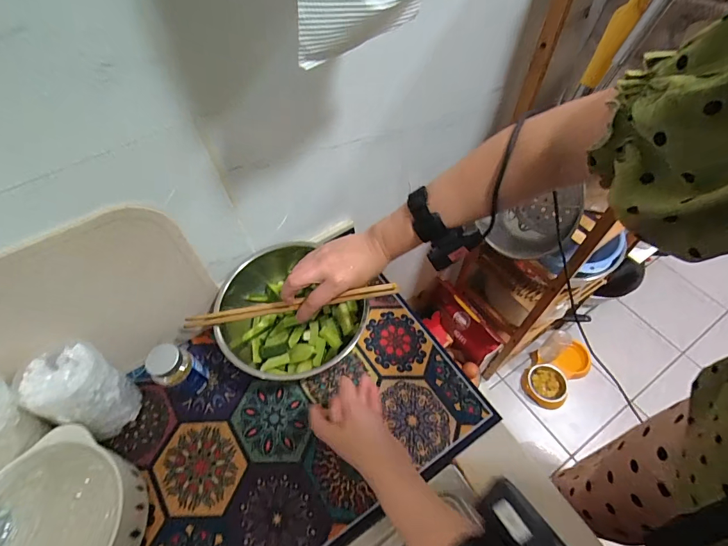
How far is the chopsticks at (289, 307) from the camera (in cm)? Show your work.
Edge pixels: (184, 324), (397, 286)
Actual size ≈ 28.2 cm
Size in the image = √((397 - 184)² + (324 - 286)²) = 216 px
Focal length ≈ 380 px
Depth = focal length · actual size / size in the image = 380 · 28.2 / 216 = 49.6 cm
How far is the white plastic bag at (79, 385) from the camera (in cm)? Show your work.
Edge pixels: (26, 366), (139, 413)
Actual size ≈ 15.6 cm
Size in the image = √((139 - 26)² + (413 - 366)²) = 122 px
Depth = focal length · actual size / size in the image = 380 · 15.6 / 122 = 48.6 cm
